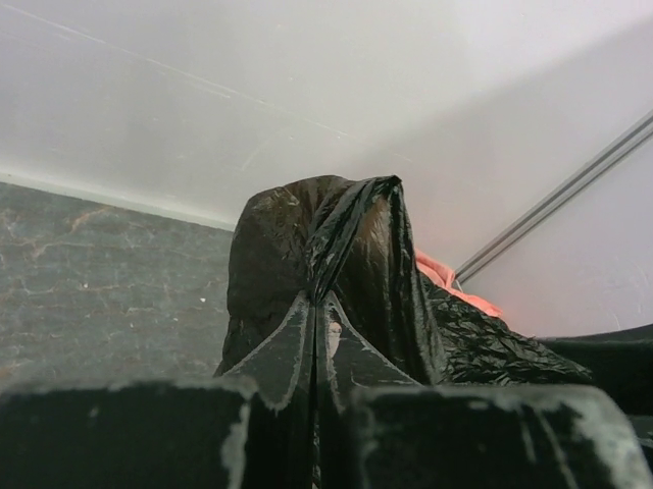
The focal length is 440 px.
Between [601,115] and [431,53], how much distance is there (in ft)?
1.26

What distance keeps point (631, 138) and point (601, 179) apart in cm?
9.0

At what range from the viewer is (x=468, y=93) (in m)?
0.69

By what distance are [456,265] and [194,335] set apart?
0.70 meters

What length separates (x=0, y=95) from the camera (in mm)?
537

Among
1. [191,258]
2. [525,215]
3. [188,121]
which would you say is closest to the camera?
[188,121]

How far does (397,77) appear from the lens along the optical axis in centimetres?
64.2

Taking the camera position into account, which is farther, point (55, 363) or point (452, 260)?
point (452, 260)

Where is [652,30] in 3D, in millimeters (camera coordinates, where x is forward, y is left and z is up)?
(666, -494, 325)

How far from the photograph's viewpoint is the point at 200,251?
27.79 inches

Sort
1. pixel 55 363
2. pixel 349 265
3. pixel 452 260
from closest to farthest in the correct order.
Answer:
pixel 349 265, pixel 55 363, pixel 452 260

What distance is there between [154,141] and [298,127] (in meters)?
0.21

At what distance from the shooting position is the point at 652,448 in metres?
0.22

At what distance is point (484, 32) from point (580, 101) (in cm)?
25.7

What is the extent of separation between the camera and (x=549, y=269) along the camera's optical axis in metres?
0.92

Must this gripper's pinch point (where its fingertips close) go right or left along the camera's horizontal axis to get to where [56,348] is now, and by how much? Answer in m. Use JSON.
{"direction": "left", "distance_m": 0.310}

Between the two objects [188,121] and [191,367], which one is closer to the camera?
[191,367]

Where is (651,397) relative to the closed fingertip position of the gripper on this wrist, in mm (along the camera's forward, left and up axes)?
(130, -210, -79)

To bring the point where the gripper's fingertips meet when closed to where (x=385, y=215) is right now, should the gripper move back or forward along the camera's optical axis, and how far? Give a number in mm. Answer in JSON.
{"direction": "forward", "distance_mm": 23}

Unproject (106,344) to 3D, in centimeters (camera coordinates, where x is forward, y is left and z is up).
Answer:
(53.7, 27.1, -12.4)

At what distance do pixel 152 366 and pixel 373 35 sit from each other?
51.7cm

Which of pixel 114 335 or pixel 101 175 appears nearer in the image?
pixel 114 335

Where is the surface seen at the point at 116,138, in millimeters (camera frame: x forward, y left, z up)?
(618, 297, 151)

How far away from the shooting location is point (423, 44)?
60.9 cm

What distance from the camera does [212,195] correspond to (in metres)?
0.74

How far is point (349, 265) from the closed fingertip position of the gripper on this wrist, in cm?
2.1

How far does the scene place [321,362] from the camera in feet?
0.29
